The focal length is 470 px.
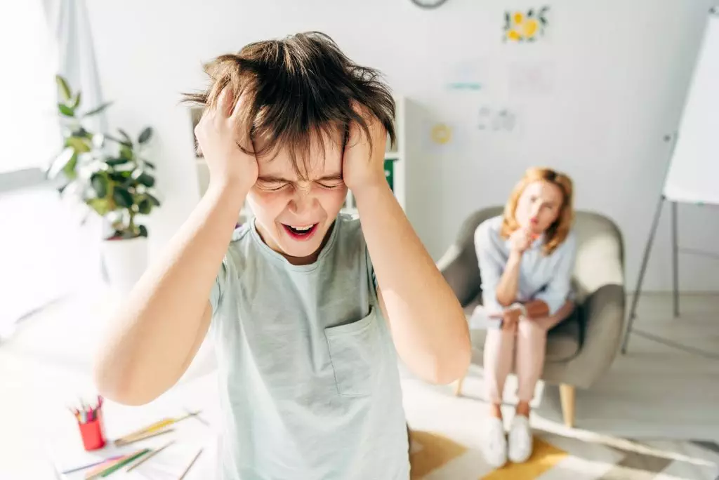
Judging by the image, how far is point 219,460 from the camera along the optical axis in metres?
0.93

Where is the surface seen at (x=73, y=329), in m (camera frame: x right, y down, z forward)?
(-1.61, 0.50, 2.64)

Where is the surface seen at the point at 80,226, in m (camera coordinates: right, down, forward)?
(-1.70, -0.08, 2.85)

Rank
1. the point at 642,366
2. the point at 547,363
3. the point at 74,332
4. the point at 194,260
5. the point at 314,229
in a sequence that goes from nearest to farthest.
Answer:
the point at 194,260 → the point at 314,229 → the point at 547,363 → the point at 642,366 → the point at 74,332

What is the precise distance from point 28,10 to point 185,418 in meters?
2.36

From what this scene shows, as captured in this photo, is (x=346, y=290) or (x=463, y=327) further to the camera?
(x=346, y=290)

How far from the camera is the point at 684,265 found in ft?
9.61

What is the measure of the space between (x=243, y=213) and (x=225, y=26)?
42.8 inches

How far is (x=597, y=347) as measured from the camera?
5.51ft

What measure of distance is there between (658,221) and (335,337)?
2.85 m

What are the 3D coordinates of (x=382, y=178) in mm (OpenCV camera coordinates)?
(28, -77, 583)

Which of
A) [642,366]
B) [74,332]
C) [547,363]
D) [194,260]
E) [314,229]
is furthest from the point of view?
[74,332]

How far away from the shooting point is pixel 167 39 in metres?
2.75

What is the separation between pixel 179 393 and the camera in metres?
2.01

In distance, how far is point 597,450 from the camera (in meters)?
1.69

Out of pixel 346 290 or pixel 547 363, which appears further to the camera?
pixel 547 363

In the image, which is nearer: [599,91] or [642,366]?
[642,366]

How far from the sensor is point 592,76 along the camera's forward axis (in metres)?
2.68

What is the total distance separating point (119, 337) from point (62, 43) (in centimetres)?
289

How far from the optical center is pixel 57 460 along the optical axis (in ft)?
4.89

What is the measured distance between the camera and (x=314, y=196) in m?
0.59

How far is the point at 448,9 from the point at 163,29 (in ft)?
5.41

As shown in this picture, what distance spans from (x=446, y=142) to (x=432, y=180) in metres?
0.24
